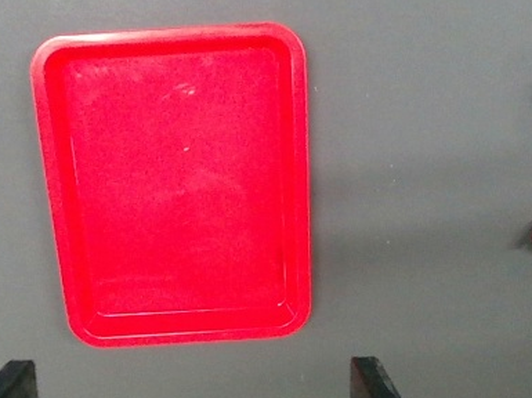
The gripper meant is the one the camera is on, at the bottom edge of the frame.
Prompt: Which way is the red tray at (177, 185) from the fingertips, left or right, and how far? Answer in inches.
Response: For the red tray at (177, 185): 1.8in to the left.

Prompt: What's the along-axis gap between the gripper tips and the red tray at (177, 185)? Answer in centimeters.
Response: Around 41.2cm forward.

